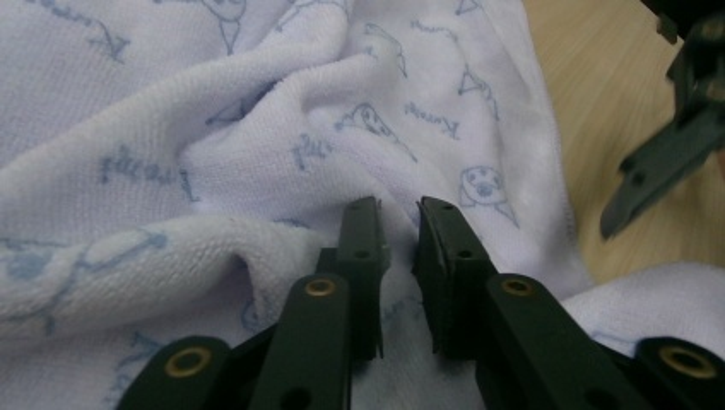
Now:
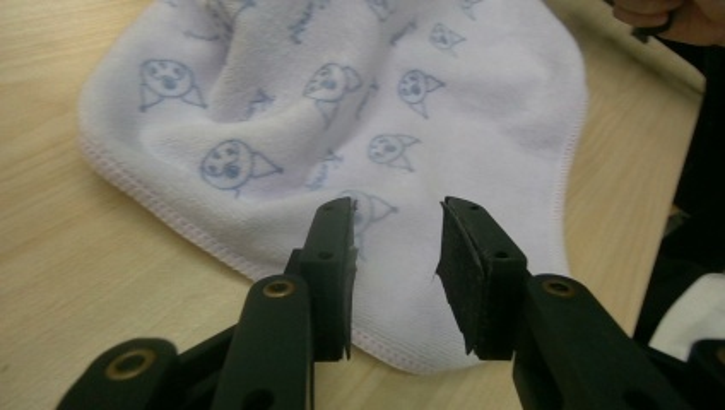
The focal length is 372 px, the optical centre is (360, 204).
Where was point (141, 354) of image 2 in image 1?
on the gripper
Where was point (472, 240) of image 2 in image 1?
on the gripper
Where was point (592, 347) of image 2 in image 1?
on the gripper
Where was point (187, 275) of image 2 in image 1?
out of view
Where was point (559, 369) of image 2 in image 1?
on the gripper
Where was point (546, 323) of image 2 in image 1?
on the gripper
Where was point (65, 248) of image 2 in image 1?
out of view
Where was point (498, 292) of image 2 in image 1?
on the gripper
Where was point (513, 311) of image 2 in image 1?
on the gripper
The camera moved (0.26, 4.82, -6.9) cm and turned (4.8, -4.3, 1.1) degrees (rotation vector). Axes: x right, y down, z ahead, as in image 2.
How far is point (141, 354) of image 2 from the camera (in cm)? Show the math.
In image 1: it moves with the camera, so can't triangulate
Depth ≈ 5.5 cm
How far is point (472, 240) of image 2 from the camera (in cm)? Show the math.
In image 1: it moves with the camera, so can't triangulate
Depth ≈ 8.2 cm
